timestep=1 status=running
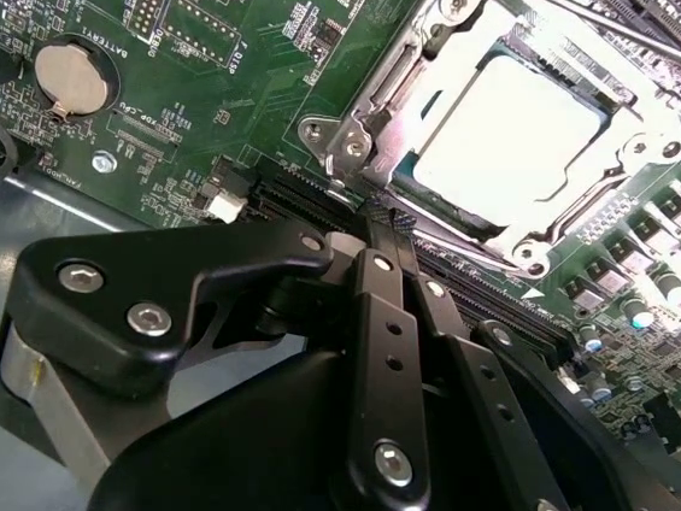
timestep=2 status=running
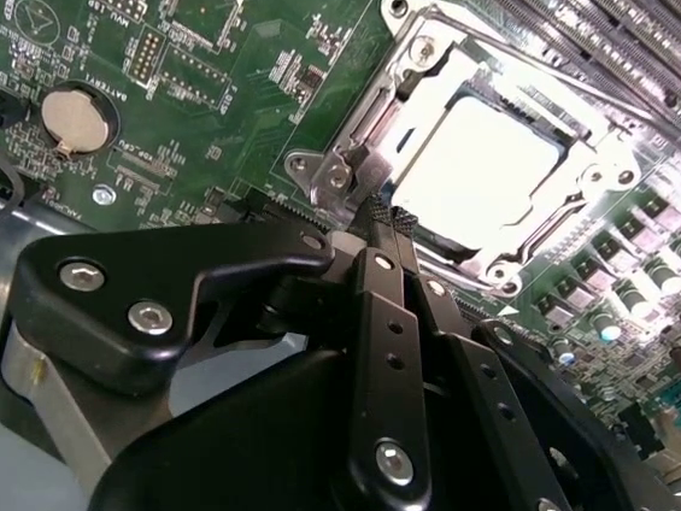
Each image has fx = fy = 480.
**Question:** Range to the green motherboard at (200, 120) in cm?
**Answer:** 15.2cm

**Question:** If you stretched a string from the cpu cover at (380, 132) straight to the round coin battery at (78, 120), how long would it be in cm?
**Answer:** 9.2cm

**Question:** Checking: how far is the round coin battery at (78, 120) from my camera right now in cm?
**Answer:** 14.6cm

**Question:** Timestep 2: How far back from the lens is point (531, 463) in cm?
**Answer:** 7.2cm

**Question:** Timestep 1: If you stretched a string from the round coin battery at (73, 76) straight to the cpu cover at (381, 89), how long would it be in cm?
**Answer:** 8.7cm

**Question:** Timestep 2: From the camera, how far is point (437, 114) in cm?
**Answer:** 14.2cm

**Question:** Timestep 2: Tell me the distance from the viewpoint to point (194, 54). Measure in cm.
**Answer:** 14.1cm

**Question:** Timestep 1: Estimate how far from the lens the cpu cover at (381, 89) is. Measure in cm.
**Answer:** 13.2cm

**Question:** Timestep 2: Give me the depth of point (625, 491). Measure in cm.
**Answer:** 7.9cm

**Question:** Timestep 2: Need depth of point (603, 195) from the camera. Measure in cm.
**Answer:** 16.3cm

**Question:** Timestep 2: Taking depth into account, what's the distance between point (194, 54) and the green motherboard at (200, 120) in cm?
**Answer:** 1.9cm

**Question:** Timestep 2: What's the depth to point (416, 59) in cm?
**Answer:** 13.5cm

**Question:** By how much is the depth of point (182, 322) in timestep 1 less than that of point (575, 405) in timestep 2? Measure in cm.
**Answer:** 2.6cm

